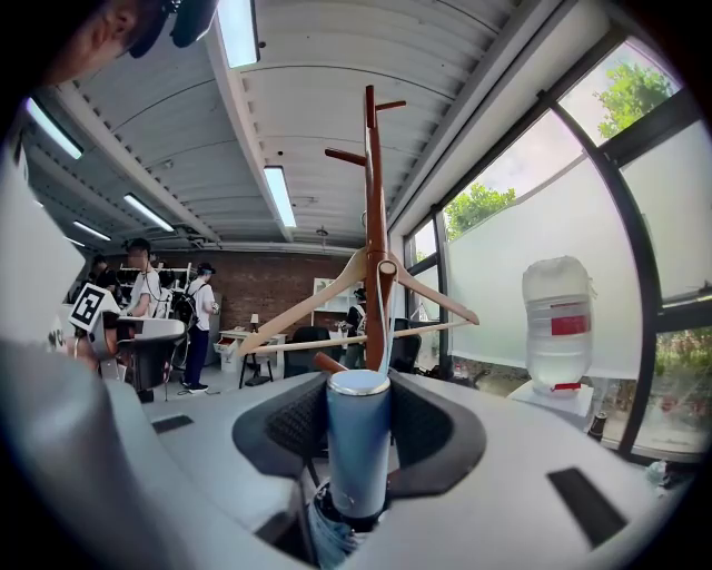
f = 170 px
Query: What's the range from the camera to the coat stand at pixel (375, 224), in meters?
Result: Roughly 0.241m
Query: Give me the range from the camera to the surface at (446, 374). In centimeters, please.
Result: Roughly 157.2cm
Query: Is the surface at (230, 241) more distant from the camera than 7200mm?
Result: Nope
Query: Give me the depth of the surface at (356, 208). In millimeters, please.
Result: Roughly 2637mm
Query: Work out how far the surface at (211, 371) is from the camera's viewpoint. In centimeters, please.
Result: Roughly 229.5cm
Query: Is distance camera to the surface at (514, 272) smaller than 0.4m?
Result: Nope
